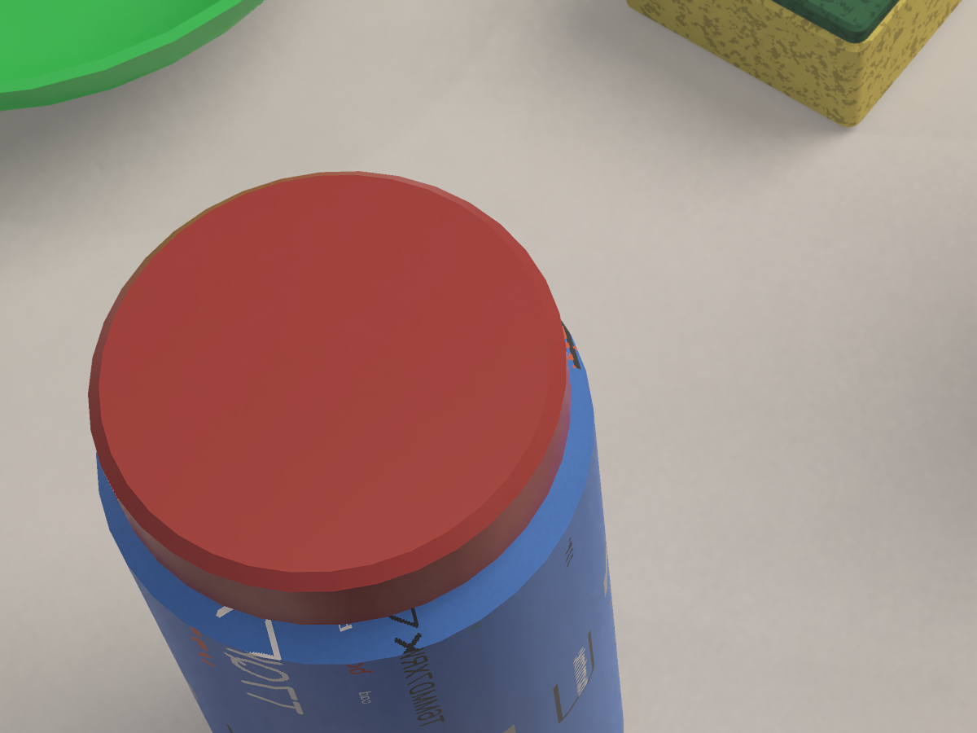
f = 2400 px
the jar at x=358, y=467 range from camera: 13 inches
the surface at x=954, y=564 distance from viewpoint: 19 inches
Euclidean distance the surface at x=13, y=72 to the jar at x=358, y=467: 10 inches
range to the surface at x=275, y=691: 14 inches
